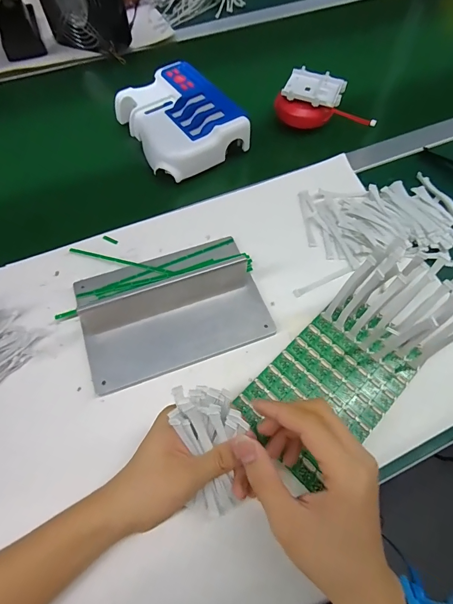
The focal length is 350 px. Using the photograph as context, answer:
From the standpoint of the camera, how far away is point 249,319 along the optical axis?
38.6 centimetres

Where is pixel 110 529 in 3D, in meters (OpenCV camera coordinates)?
(-0.087, 0.173, 0.262)

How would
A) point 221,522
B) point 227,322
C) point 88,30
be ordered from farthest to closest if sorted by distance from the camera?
point 88,30 → point 227,322 → point 221,522

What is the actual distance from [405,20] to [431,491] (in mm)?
1170

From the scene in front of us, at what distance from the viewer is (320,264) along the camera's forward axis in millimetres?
436

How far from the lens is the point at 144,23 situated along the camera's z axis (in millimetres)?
713

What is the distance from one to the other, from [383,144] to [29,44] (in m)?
0.662

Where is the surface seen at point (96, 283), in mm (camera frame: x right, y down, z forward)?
(-152, -21, 404)

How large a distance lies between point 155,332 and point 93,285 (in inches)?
3.84

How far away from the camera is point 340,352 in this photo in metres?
0.365

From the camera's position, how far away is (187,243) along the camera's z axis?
1.467 ft

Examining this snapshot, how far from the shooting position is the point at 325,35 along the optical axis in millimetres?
804

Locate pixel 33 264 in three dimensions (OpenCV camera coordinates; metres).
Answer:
(-0.232, -0.045, 0.416)

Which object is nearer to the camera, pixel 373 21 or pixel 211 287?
pixel 211 287

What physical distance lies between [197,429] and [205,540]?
0.400 ft

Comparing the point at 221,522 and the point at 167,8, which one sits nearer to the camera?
the point at 221,522

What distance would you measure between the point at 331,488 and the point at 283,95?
53.0 cm

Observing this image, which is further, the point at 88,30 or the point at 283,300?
the point at 88,30

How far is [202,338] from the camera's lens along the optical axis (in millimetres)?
376

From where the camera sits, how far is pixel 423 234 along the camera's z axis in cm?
44.3

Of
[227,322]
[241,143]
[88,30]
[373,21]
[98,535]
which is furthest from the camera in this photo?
[373,21]

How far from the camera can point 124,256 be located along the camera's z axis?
434 mm

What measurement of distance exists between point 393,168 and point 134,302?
0.427 meters
